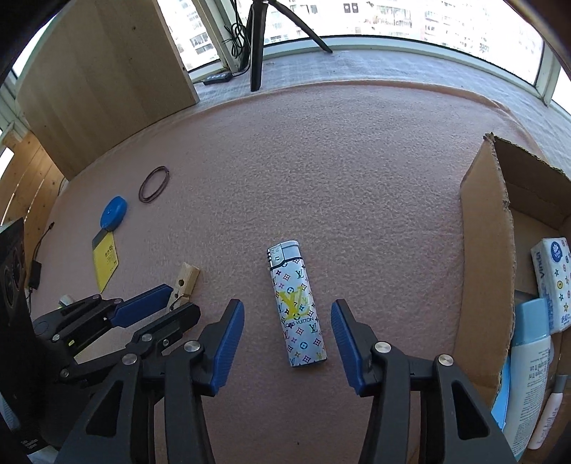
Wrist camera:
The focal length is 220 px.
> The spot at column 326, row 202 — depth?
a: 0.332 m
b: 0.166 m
b
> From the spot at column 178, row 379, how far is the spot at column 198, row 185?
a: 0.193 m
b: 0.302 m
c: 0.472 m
a
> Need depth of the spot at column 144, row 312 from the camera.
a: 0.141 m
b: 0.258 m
a
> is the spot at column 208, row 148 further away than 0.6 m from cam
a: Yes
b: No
b
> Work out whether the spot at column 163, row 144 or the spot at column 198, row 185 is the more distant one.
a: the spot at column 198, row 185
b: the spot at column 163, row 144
b
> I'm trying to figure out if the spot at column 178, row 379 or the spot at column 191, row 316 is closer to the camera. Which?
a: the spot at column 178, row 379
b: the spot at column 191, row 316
a
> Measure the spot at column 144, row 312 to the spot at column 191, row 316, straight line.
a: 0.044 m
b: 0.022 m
a
